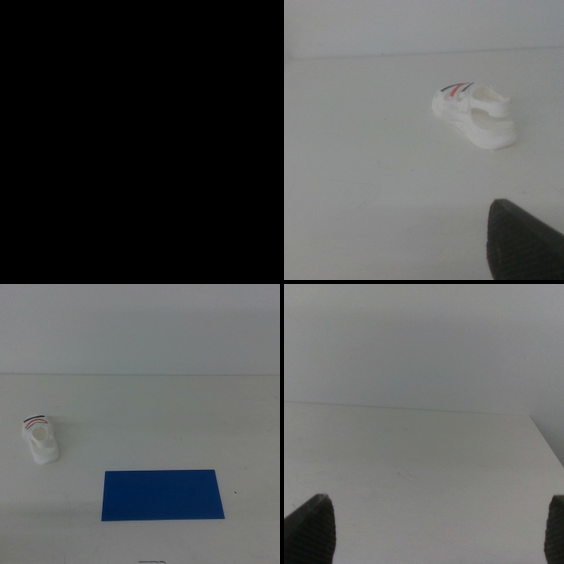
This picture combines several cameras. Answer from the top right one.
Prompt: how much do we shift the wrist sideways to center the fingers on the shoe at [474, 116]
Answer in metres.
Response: Right: 0.115 metres

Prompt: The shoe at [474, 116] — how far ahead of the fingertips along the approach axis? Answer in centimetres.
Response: ~29.3 centimetres

